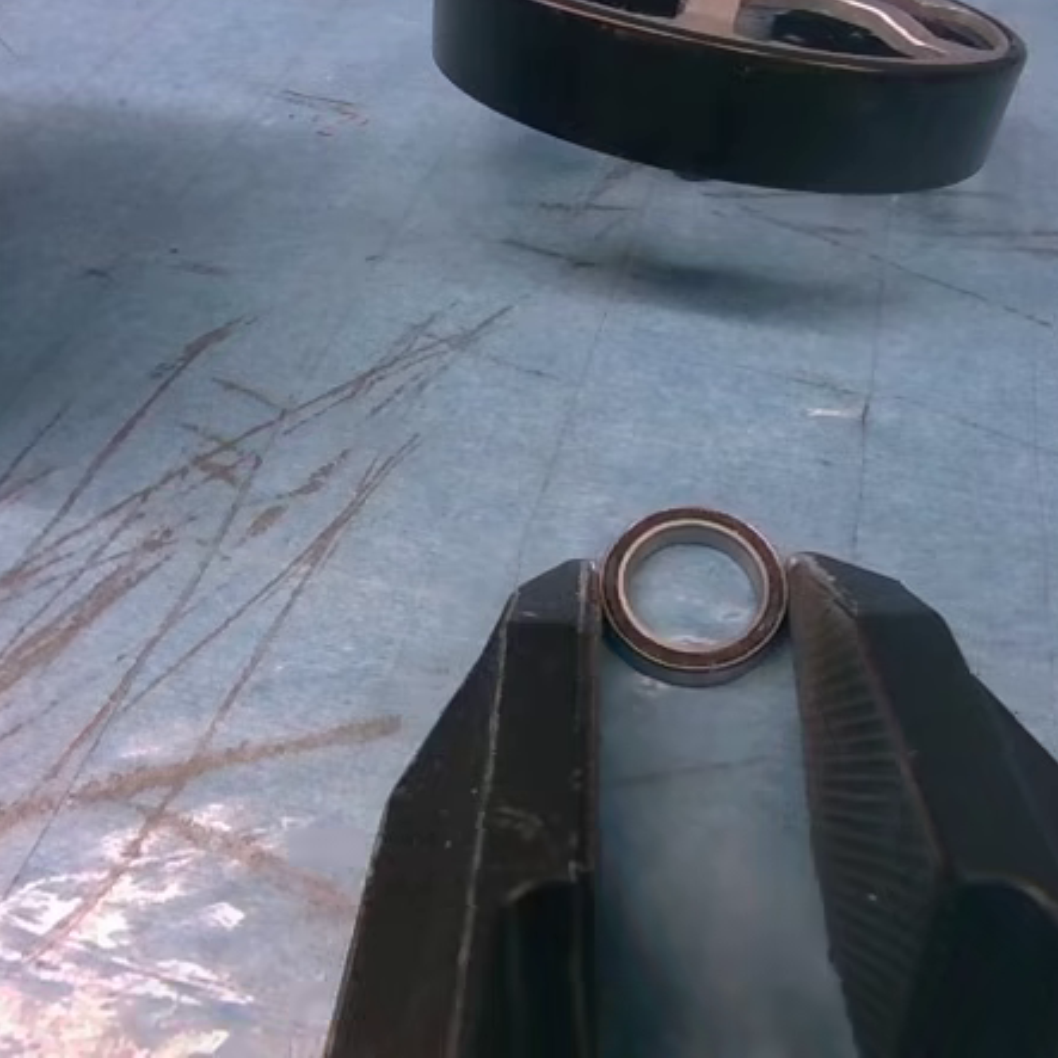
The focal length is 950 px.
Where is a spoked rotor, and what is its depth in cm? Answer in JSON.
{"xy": [727, 44], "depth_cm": 11.1}
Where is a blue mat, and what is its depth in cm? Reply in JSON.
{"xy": [120, 390], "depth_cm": 12.8}
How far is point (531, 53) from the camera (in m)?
0.118
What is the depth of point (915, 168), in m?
0.127
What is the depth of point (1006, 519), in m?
0.114
